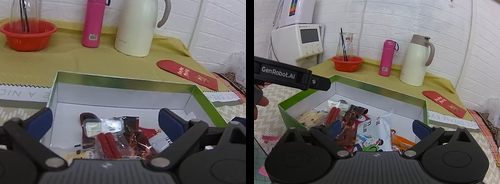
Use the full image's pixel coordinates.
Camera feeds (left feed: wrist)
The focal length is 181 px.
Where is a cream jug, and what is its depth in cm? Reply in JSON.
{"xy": [139, 22], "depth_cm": 58.2}
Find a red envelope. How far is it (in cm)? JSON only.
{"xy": [187, 75], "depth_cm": 55.8}
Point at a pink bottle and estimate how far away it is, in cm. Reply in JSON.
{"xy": [94, 19], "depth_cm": 58.9}
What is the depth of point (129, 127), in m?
0.262
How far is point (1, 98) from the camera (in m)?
0.300
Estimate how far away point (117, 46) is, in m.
0.644
